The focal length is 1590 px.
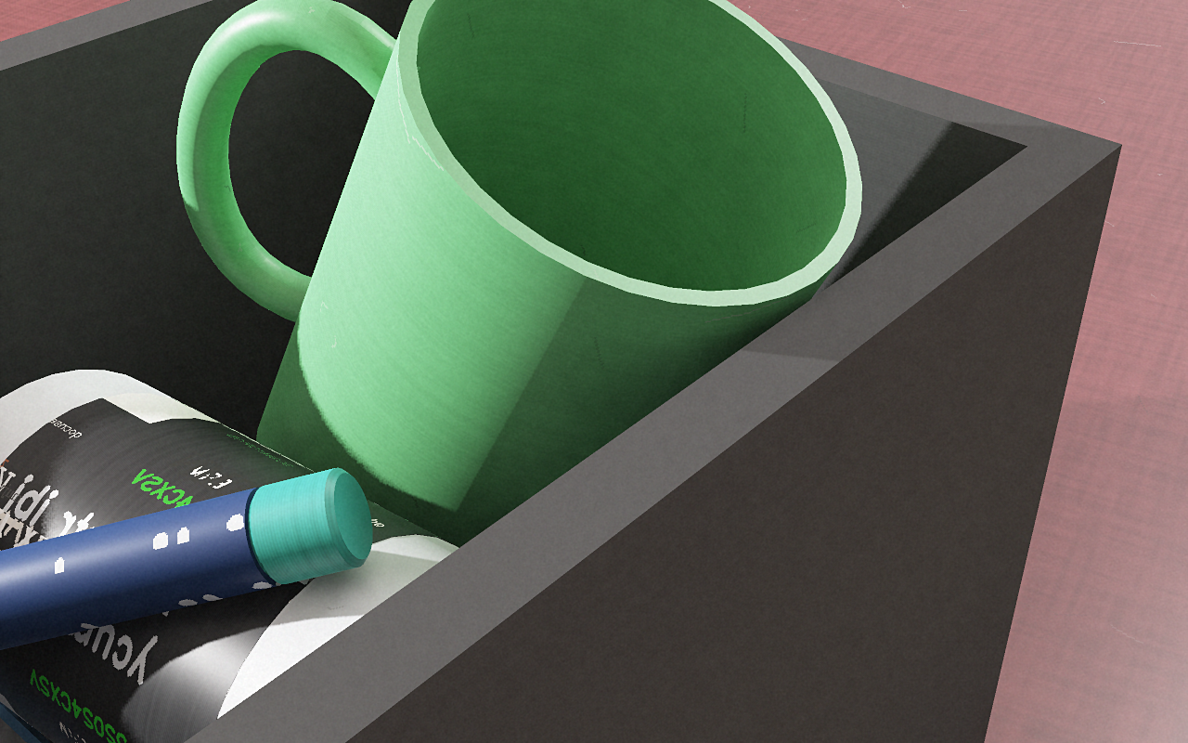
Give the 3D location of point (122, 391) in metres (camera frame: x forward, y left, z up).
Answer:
(0.289, 0.086, -0.004)

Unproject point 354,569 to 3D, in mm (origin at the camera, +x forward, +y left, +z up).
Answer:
(239, 36, -30)

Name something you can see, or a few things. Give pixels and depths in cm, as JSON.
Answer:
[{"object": "mug", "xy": [472, 301], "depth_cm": 24.9}]

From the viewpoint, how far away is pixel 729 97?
0.30 meters

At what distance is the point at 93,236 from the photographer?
14.06 inches

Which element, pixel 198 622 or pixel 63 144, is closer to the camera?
pixel 198 622

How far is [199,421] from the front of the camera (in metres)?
0.28

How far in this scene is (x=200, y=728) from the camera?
23.2cm

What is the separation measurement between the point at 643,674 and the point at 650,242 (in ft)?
0.41

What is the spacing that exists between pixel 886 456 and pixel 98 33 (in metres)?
0.19

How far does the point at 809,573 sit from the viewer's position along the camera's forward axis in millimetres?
263

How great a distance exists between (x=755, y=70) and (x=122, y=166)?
150 millimetres

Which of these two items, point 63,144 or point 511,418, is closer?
point 511,418

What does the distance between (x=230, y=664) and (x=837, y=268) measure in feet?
0.56

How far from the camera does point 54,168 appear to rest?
0.34 metres

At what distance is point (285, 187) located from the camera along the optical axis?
39.8 cm

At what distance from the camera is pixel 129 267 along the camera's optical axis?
1.209 ft

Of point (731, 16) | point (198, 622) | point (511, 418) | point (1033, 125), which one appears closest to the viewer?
point (198, 622)
